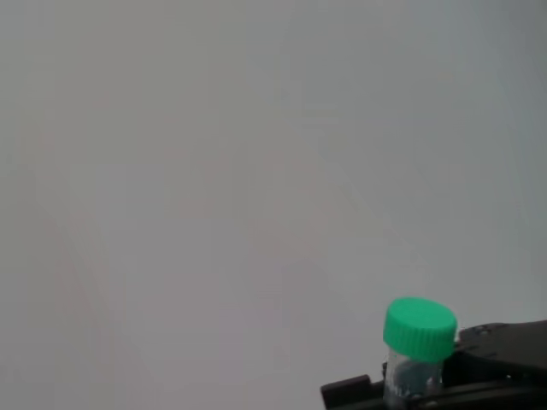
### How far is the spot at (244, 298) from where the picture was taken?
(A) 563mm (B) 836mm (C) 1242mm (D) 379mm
D

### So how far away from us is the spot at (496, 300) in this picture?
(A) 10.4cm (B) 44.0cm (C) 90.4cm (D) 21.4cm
B

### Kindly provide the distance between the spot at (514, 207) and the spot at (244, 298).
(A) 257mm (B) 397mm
A

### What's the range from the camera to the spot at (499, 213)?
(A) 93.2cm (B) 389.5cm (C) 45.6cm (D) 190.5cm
C

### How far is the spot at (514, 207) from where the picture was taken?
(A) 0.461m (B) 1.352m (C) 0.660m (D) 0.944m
A

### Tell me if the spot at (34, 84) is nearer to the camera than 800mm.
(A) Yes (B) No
A

